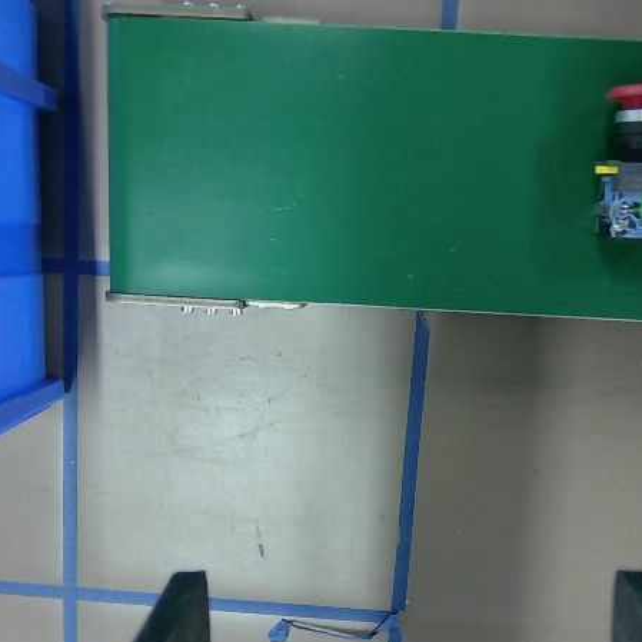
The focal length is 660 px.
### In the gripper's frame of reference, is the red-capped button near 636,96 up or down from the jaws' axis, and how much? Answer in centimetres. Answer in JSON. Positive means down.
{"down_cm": -16.6}

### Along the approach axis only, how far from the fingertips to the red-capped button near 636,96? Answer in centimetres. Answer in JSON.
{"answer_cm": 20.8}

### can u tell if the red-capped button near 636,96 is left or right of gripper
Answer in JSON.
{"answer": "right"}

